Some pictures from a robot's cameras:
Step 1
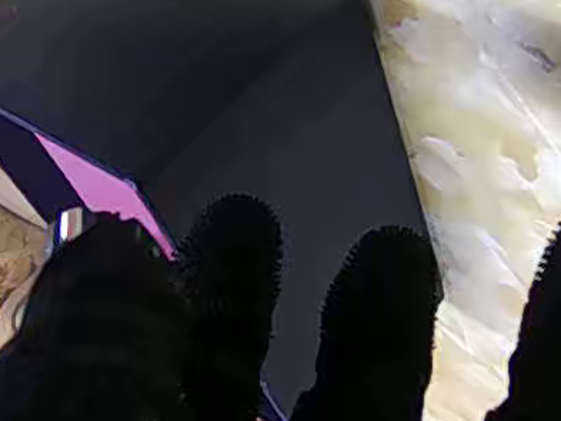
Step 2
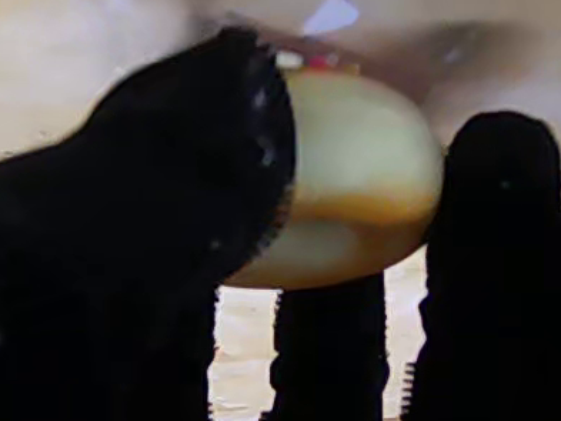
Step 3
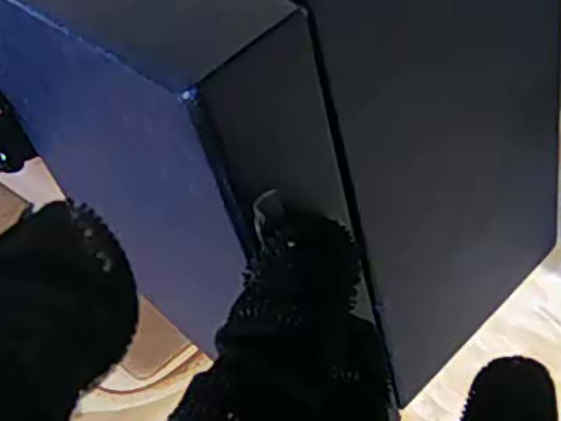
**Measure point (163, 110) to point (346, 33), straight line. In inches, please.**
1.4

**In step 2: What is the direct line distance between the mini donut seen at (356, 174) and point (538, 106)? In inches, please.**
1.4

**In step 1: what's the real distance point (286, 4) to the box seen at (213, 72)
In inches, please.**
1.1

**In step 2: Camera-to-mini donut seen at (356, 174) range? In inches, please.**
4.1

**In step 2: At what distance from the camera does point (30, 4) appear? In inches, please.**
3.8

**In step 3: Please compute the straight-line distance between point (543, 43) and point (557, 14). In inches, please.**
0.3

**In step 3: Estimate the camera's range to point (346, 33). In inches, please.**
5.6

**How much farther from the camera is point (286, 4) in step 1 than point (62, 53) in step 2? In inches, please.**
3.6

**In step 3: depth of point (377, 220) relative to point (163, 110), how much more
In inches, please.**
1.5

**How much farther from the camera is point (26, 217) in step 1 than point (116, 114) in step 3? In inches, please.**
21.2

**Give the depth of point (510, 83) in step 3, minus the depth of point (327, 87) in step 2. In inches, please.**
3.3

